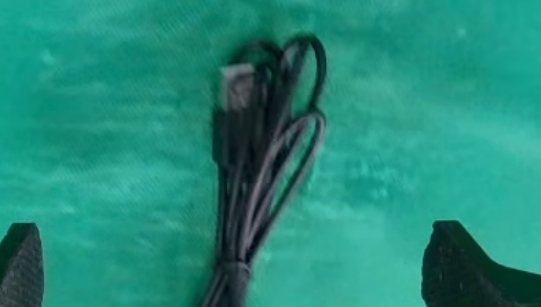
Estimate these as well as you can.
### How far is pixel (307, 194) from pixel (189, 86)?
A: 5.8 cm
B: 2.1 cm
C: 3.5 cm
A

### Say which is more distant from the camera: pixel (512, 219) or pixel (189, 86).
A: pixel (512, 219)
B: pixel (189, 86)
A

### What distance is pixel (58, 163) from the camera at?
A: 19.5 cm
B: 11.4 cm
A

### Distance to pixel (280, 233) exceeds distance to pixel (39, 70) by how much?
A: 1.8 cm
B: 3.5 cm
C: 0.9 cm
D: 0.5 cm
B

### Checking: how far is pixel (307, 194) from my camera right now?
A: 13.7 cm
B: 8.6 cm
C: 21.9 cm
D: 5.4 cm
C

### Report the depth value at pixel (460, 215).
A: 75.0 cm
B: 133.6 cm
C: 42.1 cm
D: 23.6 cm
D

